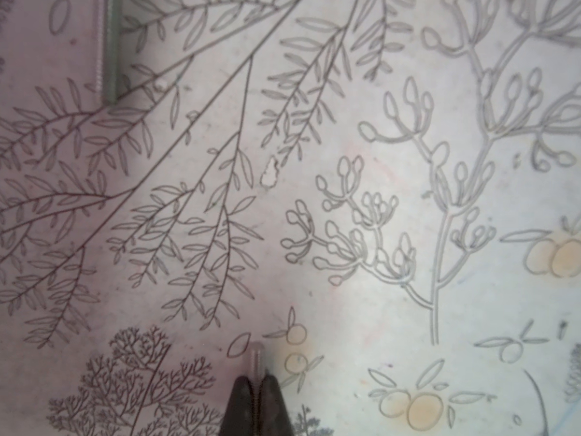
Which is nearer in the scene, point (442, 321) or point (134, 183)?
point (134, 183)

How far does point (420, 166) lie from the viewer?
0.275 feet

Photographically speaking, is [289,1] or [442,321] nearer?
[289,1]

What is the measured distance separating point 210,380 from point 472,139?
0.09m

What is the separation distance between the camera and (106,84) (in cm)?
6.9

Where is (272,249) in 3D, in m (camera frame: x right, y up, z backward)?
(-0.005, -0.008, -0.085)

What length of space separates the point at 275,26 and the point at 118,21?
3.5 cm

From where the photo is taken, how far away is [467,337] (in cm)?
9.9

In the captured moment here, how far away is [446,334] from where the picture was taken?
98mm

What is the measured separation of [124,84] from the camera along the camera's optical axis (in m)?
0.07

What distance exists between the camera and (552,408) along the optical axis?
0.11 meters

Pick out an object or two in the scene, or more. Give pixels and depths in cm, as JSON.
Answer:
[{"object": "longer silver screw", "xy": [107, 3], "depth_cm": 6.5}, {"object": "thin silver screw", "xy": [255, 355], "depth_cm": 9.2}]

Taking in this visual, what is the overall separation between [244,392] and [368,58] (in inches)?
3.25

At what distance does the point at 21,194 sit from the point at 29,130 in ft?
0.05

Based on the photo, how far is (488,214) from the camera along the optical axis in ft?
0.29

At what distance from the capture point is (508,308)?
98mm

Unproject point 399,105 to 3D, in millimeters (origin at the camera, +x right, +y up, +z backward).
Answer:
(25, 25, -79)
